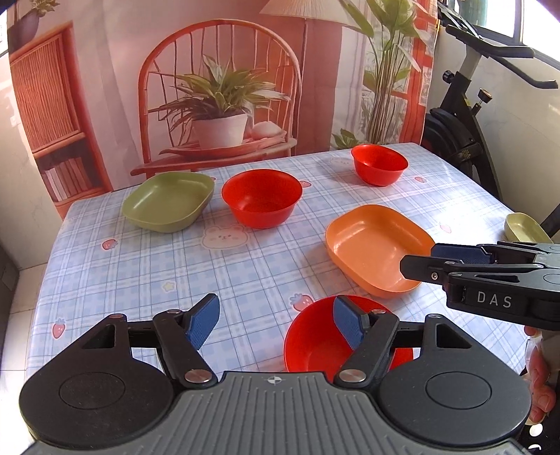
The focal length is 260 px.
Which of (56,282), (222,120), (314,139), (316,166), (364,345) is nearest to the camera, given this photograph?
(364,345)

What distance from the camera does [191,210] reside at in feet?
1.35

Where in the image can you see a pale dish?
(523, 228)

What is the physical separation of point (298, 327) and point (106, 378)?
192mm

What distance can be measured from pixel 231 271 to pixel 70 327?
23.5 centimetres

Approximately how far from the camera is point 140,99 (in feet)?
1.61

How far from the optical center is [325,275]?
1.063ft

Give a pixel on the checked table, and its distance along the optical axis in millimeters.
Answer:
(140,273), 319 millimeters

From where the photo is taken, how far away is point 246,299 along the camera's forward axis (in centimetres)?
29.7

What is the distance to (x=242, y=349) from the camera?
0.25m

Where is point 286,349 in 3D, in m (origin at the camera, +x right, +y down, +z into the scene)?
(0.009, 0.094, 0.204)

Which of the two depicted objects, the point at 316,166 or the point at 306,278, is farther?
the point at 316,166

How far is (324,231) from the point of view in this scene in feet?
1.26

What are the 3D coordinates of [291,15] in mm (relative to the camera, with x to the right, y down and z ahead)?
(39, -527, 458)

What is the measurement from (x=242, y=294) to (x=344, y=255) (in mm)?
140

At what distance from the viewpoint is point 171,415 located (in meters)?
0.04

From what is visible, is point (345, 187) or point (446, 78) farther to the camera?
point (446, 78)

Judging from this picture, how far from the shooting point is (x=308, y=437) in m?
0.04

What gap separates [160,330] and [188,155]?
2.082 ft
